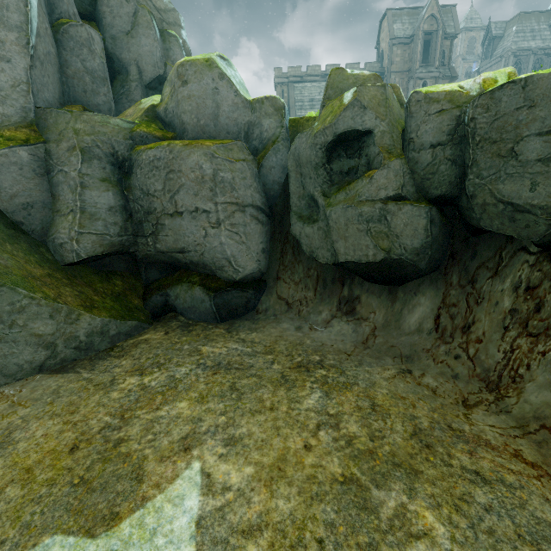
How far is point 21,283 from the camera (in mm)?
7059

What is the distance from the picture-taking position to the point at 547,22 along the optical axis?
44.5 m

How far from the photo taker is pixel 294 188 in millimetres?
8961

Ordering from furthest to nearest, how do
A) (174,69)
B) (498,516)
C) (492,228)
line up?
(174,69)
(492,228)
(498,516)

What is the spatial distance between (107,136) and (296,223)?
6.67 metres

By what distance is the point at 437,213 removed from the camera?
6.45 meters

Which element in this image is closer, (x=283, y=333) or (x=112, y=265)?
(x=283, y=333)

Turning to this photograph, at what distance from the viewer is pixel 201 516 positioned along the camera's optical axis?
3.85 metres

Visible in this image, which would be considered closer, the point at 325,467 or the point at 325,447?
the point at 325,467

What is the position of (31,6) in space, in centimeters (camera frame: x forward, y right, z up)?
(868, -769, 848)

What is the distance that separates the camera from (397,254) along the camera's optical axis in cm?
673

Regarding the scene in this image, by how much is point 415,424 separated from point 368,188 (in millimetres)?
5165

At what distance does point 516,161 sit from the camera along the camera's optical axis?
4.86 metres

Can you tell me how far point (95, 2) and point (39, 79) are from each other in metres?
8.01

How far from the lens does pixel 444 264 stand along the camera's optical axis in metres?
7.22

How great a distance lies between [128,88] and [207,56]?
6289 millimetres

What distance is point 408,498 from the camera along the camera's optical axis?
3979 mm

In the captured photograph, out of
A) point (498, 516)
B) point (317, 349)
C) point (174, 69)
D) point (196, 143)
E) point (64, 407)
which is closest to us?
point (498, 516)

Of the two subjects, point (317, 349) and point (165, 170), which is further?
point (165, 170)

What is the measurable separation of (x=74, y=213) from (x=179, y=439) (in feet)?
23.8

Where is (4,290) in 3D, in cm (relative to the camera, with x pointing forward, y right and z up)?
(672, -661, -37)

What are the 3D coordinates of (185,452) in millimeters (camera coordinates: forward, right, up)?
(4824, -1575, -3098)

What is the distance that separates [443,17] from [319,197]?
5305cm
